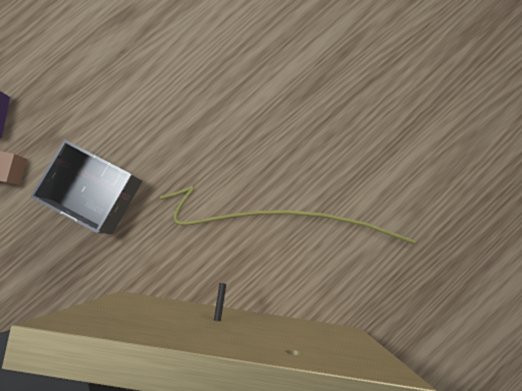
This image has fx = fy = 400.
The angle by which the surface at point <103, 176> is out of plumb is 90°.
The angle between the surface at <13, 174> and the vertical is 1°.
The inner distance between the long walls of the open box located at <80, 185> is 5 cm.
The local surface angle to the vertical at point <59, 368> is 90°.
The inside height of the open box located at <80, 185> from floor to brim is 3 cm.
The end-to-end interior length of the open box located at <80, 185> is 6 cm.
